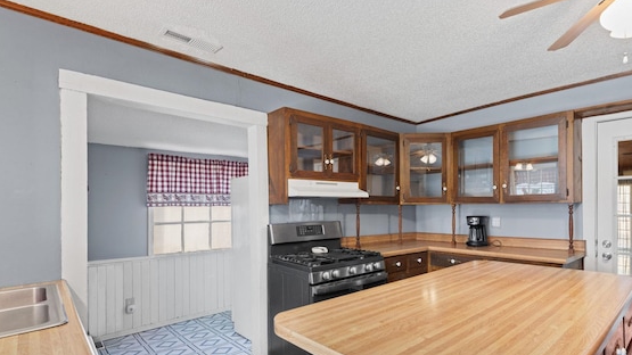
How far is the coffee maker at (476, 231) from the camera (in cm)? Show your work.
Edges: (477, 215), (477, 246)
Actual span ≈ 33.0 cm
Span in pixels = 246 - 215 = 31 px
Focal length ≈ 340 px
Depth = focal length * actual span / span in pixels = 340 * 33.0 / 31 = 361.9 cm
